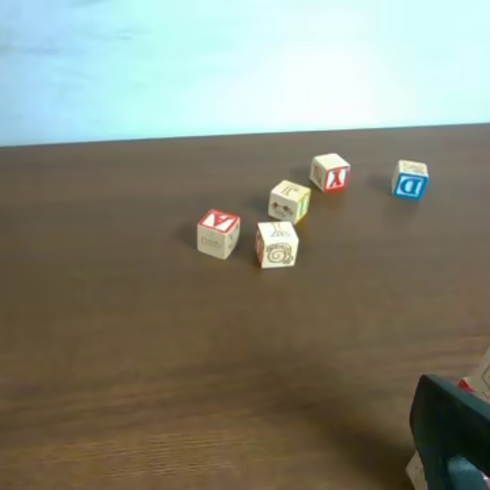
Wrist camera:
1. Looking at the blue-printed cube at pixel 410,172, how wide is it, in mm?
35 millimetres
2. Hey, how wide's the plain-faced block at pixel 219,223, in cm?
3.7 centimetres
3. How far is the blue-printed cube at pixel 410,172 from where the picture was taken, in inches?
18.8 inches
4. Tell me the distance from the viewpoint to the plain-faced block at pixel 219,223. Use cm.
39.8 centimetres
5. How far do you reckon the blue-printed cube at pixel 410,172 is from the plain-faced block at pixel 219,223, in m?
0.233 metres
